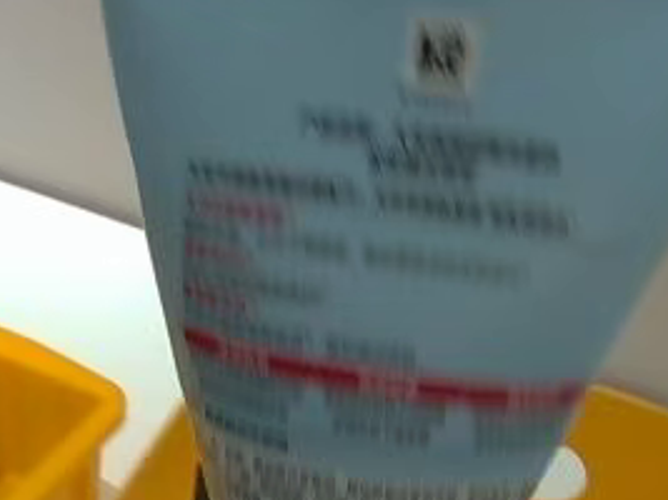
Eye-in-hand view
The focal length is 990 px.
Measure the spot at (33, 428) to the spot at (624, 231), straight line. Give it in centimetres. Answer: approx 35.1 centimetres
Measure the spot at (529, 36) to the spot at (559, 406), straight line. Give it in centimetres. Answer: approx 4.2 centimetres
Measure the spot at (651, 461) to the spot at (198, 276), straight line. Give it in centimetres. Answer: approx 31.8 centimetres
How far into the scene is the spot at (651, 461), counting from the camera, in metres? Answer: Roughly 0.375 metres from the viewpoint.
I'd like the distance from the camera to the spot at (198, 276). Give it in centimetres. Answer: I'd estimate 9.8 centimetres.
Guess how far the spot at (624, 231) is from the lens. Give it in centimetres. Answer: It's roughly 9.4 centimetres from the lens.
